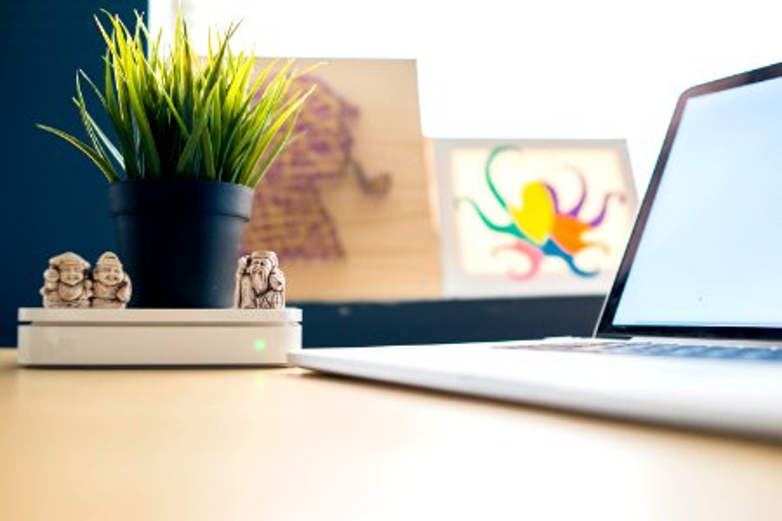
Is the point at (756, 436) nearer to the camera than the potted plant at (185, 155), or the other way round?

the point at (756, 436)

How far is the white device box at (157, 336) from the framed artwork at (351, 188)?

477 mm

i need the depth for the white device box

831 mm

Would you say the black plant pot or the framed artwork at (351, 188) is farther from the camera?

the framed artwork

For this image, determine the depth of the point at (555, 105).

1371 mm

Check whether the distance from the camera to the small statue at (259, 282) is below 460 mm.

no

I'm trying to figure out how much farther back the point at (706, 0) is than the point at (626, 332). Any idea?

568 mm

